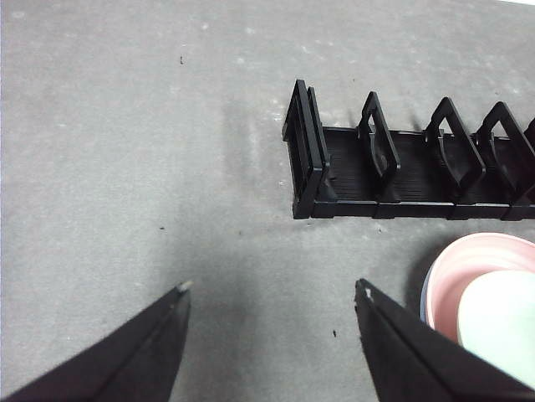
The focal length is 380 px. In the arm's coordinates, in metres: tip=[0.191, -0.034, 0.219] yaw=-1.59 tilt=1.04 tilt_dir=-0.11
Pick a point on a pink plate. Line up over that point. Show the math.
Pink plate: pixel (468, 268)
Where the gripper would land: below the image
Gap right in the image ≈ 0.215 m
Gap up in the image ≈ 0.123 m
Image right, in the arm's axes = (cos(yaw), sin(yaw)) = (cos(-1.59), sin(-1.59)) = (-0.019, -1.000)
Image up, in the arm's axes = (-sin(yaw), cos(yaw)) = (1.000, -0.019)
Move = gap right × image right + gap up × image up = 0.215 × (-0.019, -1.000) + 0.123 × (1.000, -0.019) = (0.119, -0.217) m
Target = tip + move = (0.191, -0.034) + (0.119, -0.217) = (0.310, -0.251) m
Distance to move = √(0.119² + (-0.217)²) = 0.247 m
Lined up already (within 0.02 m)? 0.247 ≥ 0.02, so no
